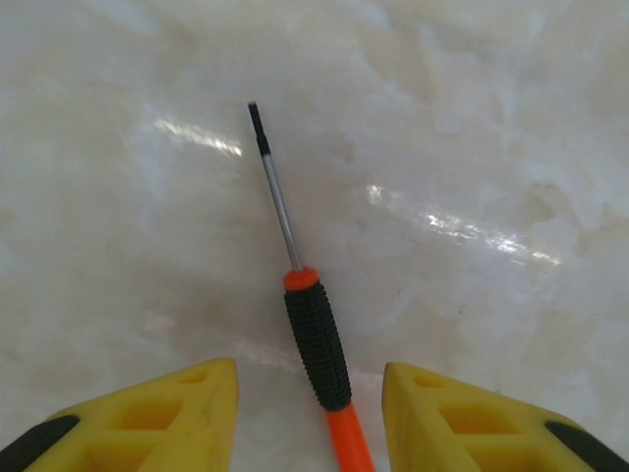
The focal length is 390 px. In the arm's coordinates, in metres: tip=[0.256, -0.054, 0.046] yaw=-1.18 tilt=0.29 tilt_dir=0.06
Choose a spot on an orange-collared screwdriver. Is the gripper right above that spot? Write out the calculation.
Orange-collared screwdriver: at (311, 317)
Where the gripper would land: (303, 338)
Error right in the picture ≈ 0.003 m
Error up in the picture ≈ 0.006 m
Picture right, in the arm's axes = (cos(yaw), sin(yaw)) = (cos(-1.18), sin(-1.18)) = (0.381, -0.925)
Picture up, in the arm's axes = (-sin(yaw), cos(yaw)) = (0.925, 0.381)
Move = error right × picture right + error up × picture up = 0.003 × (0.381, -0.925) + 0.006 × (0.925, 0.381) = (0.007, 0.000) m
New position = tip + move = (0.256, -0.054) + (0.007, 0.000) = (0.263, -0.054) m
Distance to move = √(0.007² + 0.000²) = 0.007 m
Lined up (within 0.02 m)? 0.007 < 0.02, so yes
